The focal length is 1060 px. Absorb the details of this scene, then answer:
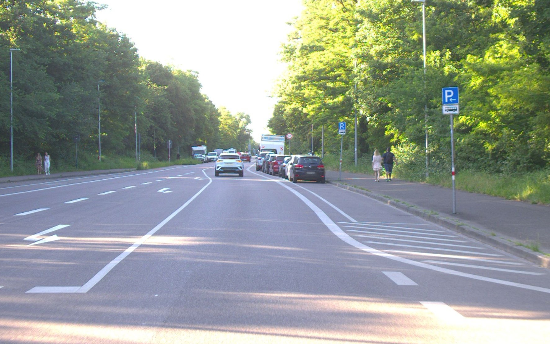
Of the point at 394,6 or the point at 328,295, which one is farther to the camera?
the point at 394,6

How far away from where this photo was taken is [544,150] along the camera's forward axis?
1468 inches

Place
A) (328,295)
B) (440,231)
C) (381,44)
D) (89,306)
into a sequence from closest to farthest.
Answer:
(89,306) < (328,295) < (440,231) < (381,44)

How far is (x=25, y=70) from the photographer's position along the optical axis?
75.3 metres

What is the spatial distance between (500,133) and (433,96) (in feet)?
30.7

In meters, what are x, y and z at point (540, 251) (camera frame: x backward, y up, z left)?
(-16.67, -1.24, -4.18)

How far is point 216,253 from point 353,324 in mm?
6419

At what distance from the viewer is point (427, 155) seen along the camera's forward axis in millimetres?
57924

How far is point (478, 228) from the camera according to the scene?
71.5 feet

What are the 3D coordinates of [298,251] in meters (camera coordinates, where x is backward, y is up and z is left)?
(-16.44, -1.23, -0.36)

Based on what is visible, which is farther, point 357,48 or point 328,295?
point 357,48

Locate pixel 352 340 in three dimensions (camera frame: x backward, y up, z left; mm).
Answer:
(-8722, -1376, -635)

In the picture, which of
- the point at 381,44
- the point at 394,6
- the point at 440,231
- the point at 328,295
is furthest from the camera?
the point at 381,44

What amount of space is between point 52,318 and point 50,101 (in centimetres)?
6584

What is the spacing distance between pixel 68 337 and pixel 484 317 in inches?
157

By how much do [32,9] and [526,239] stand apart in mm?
64056

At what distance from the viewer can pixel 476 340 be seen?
28.9 ft

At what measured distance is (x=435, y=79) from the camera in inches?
1991

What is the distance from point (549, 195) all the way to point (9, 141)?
179 feet

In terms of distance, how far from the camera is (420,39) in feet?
183

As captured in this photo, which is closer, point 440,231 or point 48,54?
point 440,231

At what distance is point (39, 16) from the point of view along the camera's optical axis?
77.9 metres

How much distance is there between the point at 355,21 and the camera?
75.7 m
